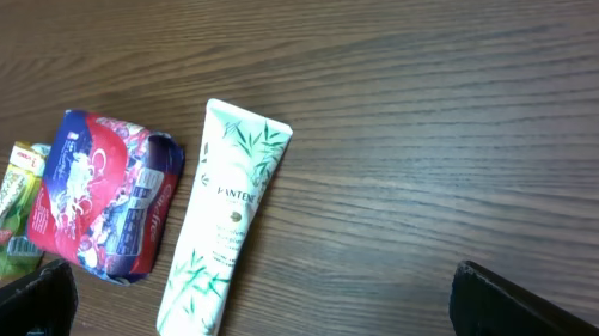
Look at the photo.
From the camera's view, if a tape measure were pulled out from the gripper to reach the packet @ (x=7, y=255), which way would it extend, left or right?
left

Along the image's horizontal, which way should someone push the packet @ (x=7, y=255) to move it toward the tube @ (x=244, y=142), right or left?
right

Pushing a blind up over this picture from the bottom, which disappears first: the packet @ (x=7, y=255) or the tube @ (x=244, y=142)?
the packet

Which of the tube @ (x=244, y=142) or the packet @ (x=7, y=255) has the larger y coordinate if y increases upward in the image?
the tube

